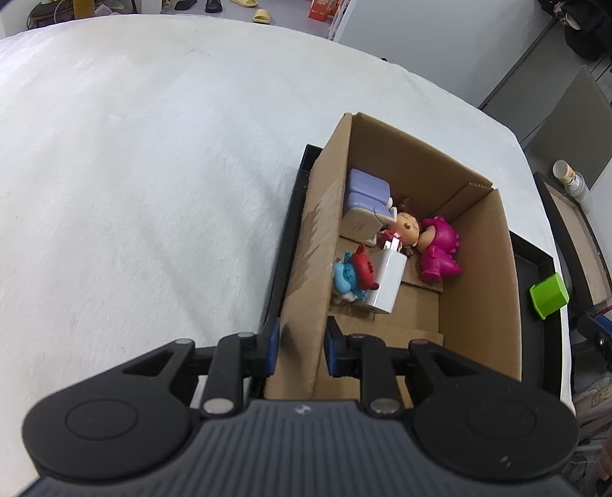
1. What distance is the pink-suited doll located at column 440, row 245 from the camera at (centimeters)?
Approx. 24 cm.
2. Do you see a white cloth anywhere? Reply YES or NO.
YES.
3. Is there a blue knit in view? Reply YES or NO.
NO.
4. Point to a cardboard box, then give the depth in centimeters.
column 477, row 267, 22 cm
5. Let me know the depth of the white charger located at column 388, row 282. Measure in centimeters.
Approx. 20 cm.
